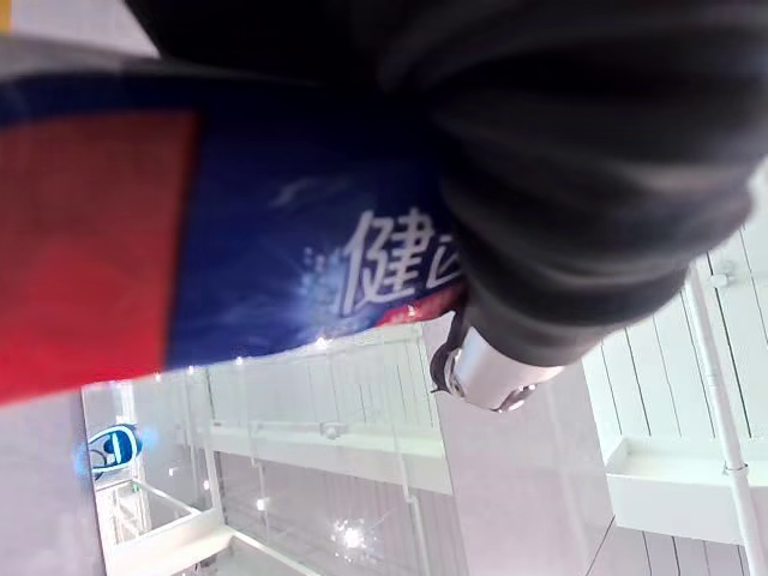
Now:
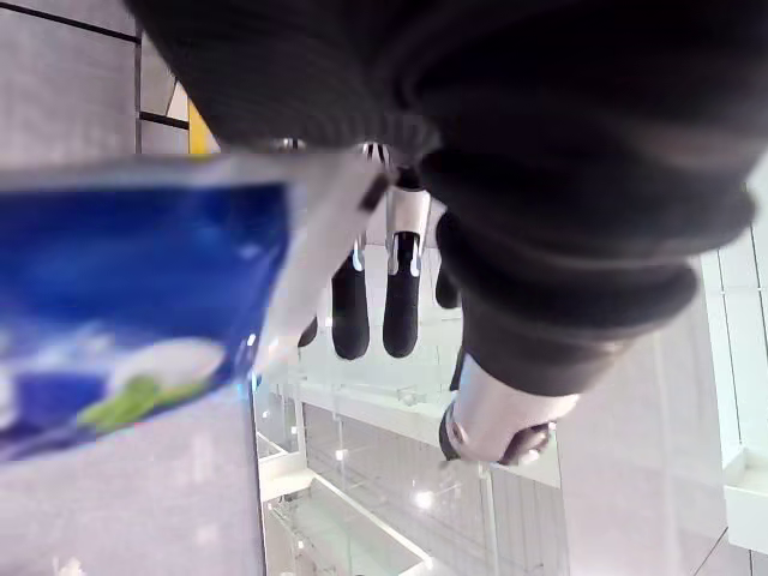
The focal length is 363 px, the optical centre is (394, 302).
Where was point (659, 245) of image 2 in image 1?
moved
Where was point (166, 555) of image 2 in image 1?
out of view
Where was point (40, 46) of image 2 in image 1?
out of view
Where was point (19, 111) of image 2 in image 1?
out of view
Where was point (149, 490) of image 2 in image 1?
out of view
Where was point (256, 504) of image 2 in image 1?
out of view
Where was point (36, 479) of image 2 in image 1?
out of view
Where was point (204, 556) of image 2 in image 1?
out of view
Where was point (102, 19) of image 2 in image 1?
out of view
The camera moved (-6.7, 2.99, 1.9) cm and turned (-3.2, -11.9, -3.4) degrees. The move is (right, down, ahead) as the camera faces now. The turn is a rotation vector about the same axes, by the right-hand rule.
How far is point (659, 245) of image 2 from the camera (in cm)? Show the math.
Match in image 1: it moved, so can't triangulate
Depth by eye: about 10.7 cm
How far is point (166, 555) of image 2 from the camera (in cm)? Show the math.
Match in image 1: out of view, so can't triangulate
Depth by eye: about 34.4 cm
